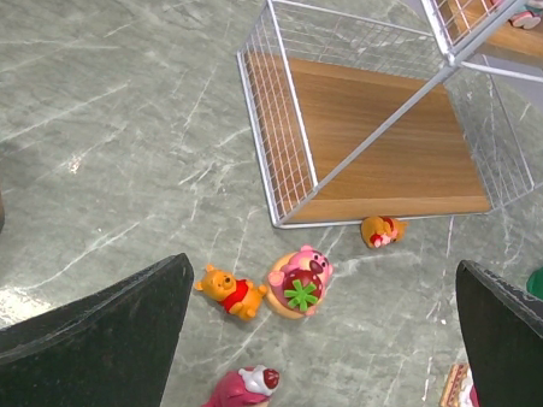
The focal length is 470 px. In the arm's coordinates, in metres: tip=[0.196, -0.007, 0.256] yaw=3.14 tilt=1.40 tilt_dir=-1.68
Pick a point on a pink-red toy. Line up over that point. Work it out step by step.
Pink-red toy: at (238, 401)
Where the gripper would land: (148, 372)
Error right in the image ≈ 0.052 m
Error up in the image ≈ -0.020 m
Image right, in the arm's axes = (cos(yaw), sin(yaw)) = (cos(3.14), sin(3.14)) = (-1.000, 0.002)
Image up, in the arm's axes = (-sin(yaw), cos(yaw)) = (-0.002, -1.000)
Move = error right × image right + error up × image up = 0.052 × (-1.000, 0.002) + (-0.020) × (-0.002, -1.000) = (-0.052, 0.020) m
Goal = tip + move = (0.196, -0.007) + (-0.052, 0.020) = (0.144, 0.013) m
Length of the move = √((-0.052)² + 0.020²) = 0.056 m
Lined up already (within 0.02 m)? 0.056 ≥ 0.02, so no
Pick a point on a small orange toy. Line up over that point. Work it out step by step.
Small orange toy: at (236, 294)
Where the gripper would land: (148, 372)
Error right in the image ≈ 0.050 m
Error up in the image ≈ 0.061 m
Image right, in the arm's axes = (cos(yaw), sin(yaw)) = (cos(3.14), sin(3.14)) = (-1.000, 0.002)
Image up, in the arm's axes = (-sin(yaw), cos(yaw)) = (-0.002, -1.000)
Move = error right × image right + error up × image up = 0.050 × (-1.000, 0.002) + 0.061 × (-0.002, -1.000) = (-0.050, -0.061) m
Goal = tip + move = (0.196, -0.007) + (-0.050, -0.061) = (0.146, -0.068) m
Length of the move = √((-0.050)² + (-0.061)²) = 0.079 m
Lined up already (within 0.02 m)? 0.079 ≥ 0.02, so no
